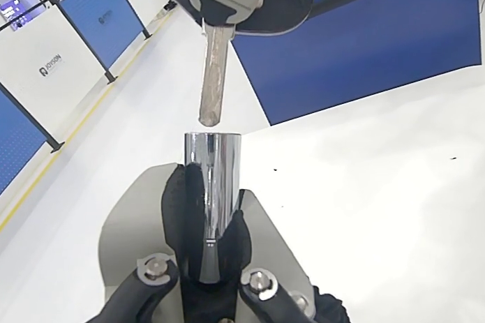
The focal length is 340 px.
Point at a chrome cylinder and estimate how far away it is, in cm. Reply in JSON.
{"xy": [210, 155], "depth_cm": 11.0}
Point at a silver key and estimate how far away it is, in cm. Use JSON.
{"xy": [219, 38], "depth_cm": 10.0}
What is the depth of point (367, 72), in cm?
61.8
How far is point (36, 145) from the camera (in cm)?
333.6
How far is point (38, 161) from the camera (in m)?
3.33
